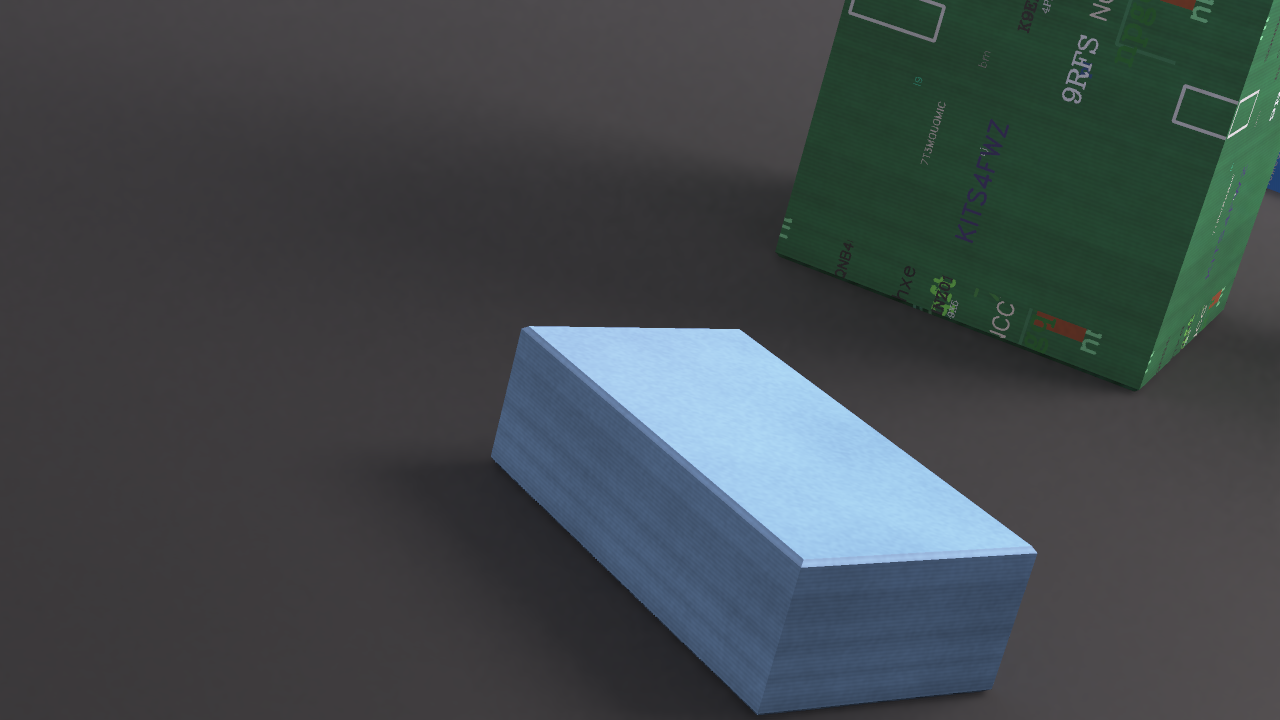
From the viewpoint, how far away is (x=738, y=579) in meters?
0.243

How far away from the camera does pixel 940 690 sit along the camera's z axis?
254 mm

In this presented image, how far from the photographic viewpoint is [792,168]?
1.505ft

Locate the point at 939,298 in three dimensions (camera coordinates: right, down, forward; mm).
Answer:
(51, -10, 387)

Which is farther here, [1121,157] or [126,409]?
[1121,157]

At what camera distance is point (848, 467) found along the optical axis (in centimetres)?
26.2

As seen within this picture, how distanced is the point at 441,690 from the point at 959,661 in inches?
2.40

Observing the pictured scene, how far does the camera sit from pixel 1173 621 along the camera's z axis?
0.292 m

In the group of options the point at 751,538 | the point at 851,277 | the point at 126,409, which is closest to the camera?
the point at 751,538

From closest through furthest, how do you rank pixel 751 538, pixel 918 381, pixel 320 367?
pixel 751 538 → pixel 320 367 → pixel 918 381

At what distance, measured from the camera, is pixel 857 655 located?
245mm

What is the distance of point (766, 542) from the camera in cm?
23.9

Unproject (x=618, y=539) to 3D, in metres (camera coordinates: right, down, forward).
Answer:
(-0.002, 0.021, 0.262)

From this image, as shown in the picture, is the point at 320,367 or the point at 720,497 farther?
the point at 320,367

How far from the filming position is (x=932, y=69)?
379 mm

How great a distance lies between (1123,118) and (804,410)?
0.117 m

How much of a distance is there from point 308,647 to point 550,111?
9.32 inches

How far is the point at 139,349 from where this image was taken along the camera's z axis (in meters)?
0.292

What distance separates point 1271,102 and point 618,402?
177 millimetres

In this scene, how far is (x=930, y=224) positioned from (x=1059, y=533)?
8.8cm

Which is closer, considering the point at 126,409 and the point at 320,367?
the point at 126,409

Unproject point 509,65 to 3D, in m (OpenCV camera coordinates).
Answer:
(-0.028, -0.063, 0.481)

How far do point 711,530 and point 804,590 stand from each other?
16 mm
